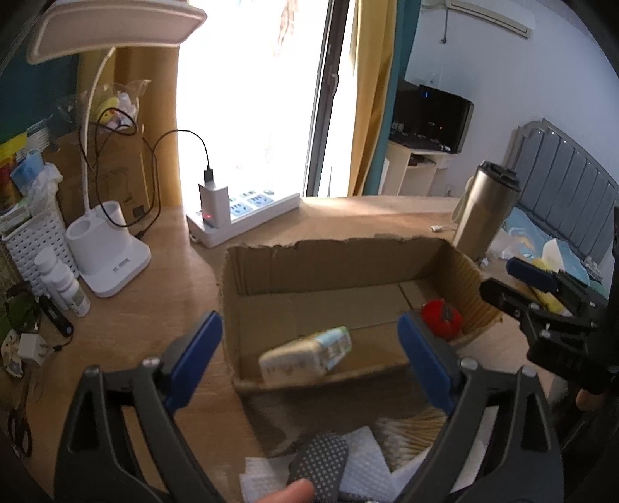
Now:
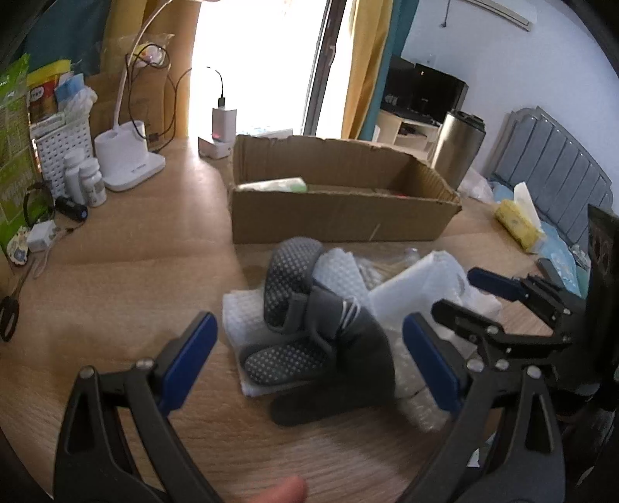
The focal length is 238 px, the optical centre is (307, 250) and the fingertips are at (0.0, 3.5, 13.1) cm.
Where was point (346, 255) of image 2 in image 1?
[372, 450]
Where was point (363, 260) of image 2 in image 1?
[390, 424]
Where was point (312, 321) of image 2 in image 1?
out of view
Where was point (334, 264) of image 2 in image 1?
[359, 459]
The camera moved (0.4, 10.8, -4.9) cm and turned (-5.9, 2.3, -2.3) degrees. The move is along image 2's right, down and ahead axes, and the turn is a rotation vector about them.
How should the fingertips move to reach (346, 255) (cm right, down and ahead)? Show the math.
Same point in image 1: (372, 450)
Lens distortion: too large to triangulate
Depth by eye ≈ 16.6 cm
Right of the camera = (x - centre x) · depth / focal length = (346 - 307) · 16.6 / 238 = 2.7 cm
Down from the camera = (y - centre y) · depth / focal length = (255 - 250) · 16.6 / 238 = 0.3 cm
Offset = (right, down, depth) - fingertips = (2.7, 0.3, 16.6) - (0.0, 3.5, 13.1) = (2.7, -3.2, 3.5) cm
Between the fingers? no
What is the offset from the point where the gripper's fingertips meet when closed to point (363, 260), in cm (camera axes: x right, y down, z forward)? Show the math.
Same point in image 1: (390, 424)
Lens distortion: too large to triangulate
Depth by eye ≈ 19.8 cm
Right of the camera = (x - centre x) · depth / focal length = (363 - 307) · 19.8 / 238 = 4.7 cm
Down from the camera = (y - centre y) · depth / focal length = (260 - 250) · 19.8 / 238 = 0.8 cm
Offset = (right, down, depth) - fingertips = (4.7, 0.8, 19.8) - (0.0, 3.5, 13.1) = (4.7, -2.7, 6.7) cm
Between the fingers? no
